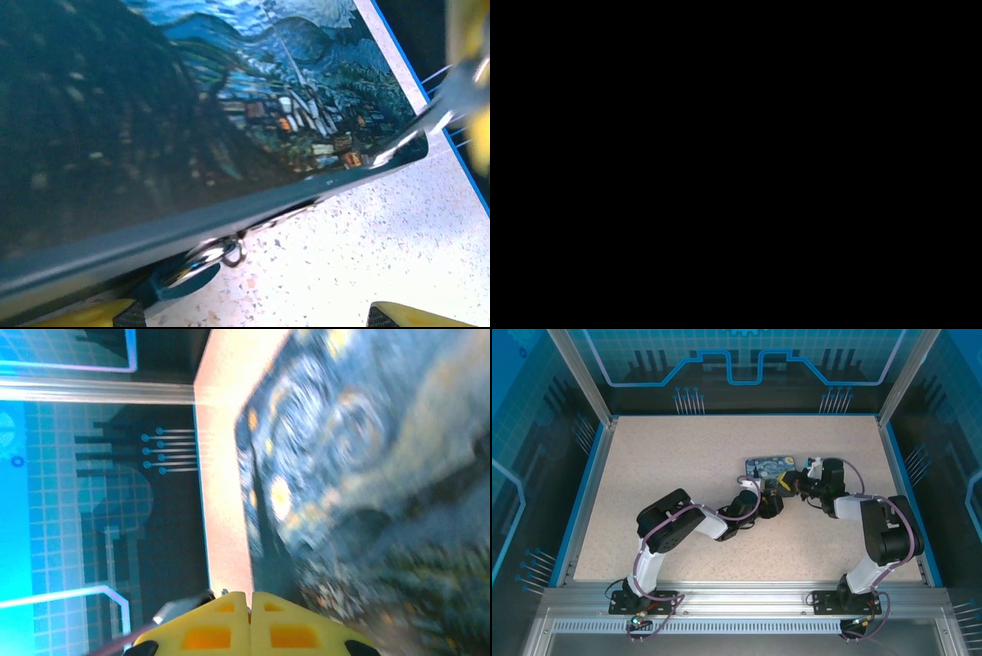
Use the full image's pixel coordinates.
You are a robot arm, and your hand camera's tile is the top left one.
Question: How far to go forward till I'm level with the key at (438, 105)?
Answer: 0.005 m

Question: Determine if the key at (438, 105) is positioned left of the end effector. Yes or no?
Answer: no

